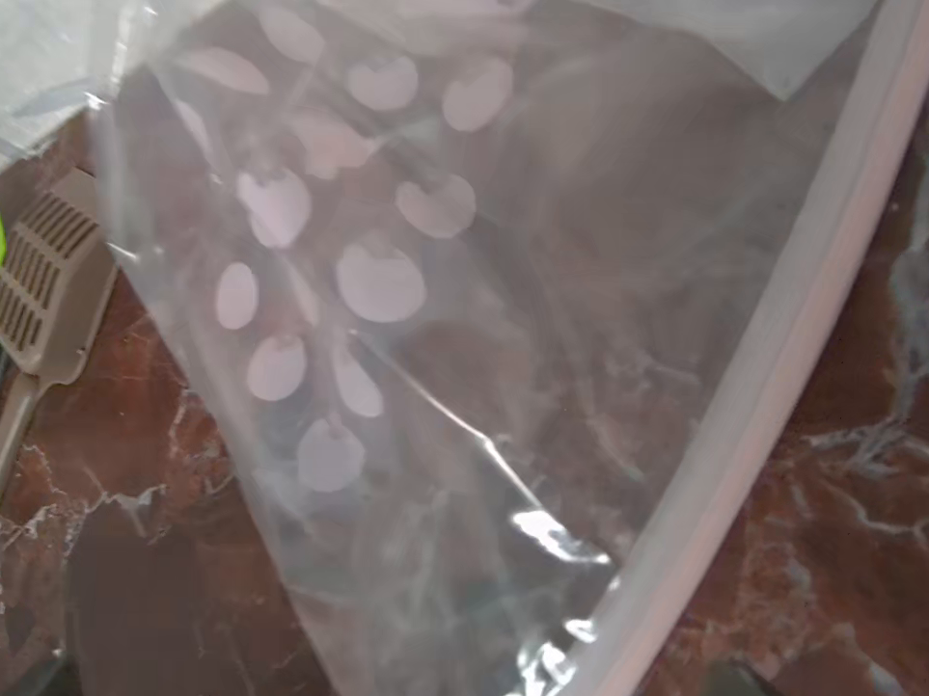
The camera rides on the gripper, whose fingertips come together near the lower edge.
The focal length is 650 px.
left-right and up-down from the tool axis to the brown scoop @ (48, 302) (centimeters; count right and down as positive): (-17, 5)
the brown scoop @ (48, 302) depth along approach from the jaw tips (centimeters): 22
